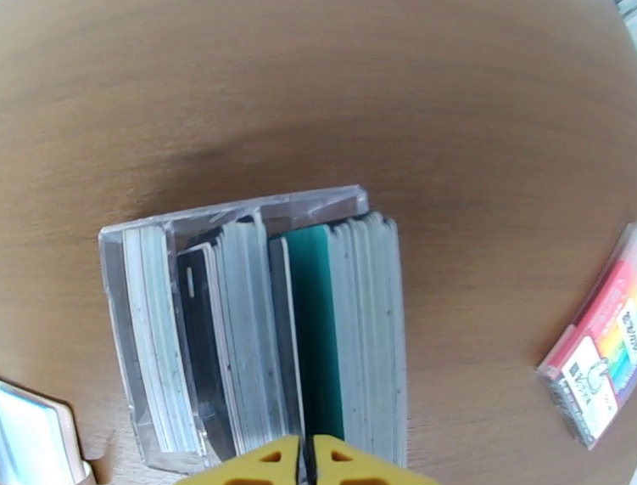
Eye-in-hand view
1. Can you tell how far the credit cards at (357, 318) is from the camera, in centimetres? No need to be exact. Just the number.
9
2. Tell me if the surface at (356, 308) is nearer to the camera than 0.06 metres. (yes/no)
No
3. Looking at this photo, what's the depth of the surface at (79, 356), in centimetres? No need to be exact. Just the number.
16
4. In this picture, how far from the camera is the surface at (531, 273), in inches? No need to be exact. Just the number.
7
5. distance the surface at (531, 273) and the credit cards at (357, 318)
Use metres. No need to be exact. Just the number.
0.14
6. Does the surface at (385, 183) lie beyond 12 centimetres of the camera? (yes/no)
Yes
